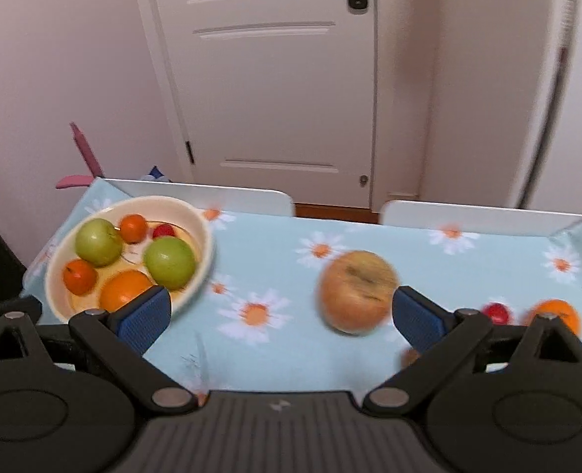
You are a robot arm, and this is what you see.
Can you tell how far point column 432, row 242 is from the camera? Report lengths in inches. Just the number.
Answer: 15.4
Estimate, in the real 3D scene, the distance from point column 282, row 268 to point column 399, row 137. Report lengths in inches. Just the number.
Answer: 40.8
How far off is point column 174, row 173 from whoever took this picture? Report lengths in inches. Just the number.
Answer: 59.9
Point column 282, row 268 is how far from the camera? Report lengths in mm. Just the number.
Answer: 389
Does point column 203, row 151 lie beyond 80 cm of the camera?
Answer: Yep.
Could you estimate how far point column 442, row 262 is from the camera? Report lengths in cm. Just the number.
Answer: 37.3
